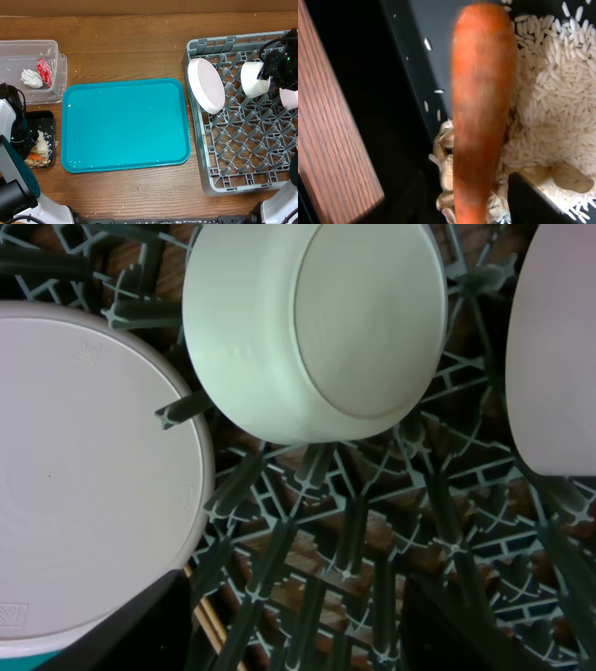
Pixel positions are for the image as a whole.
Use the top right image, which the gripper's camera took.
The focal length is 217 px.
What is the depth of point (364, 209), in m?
0.19
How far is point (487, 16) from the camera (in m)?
0.08
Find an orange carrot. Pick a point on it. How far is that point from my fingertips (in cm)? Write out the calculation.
Where the fingertips would meet: pixel (464, 181), depth ≈ 9.5 cm
Orange carrot: pixel (479, 110), depth ≈ 9.1 cm
Forward = object depth - fingertip depth = 9.1 - 9.5 = -0.4 cm
Right of the fingertips ≈ 0.6 cm
Down from the fingertips ≈ -3.1 cm
Distance = sqrt(forward^2 + right^2 + down^2) = sqrt((-0.4)^2 + 0.6^2 + (-3.1)^2) = 3.2 cm
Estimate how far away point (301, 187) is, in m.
0.21
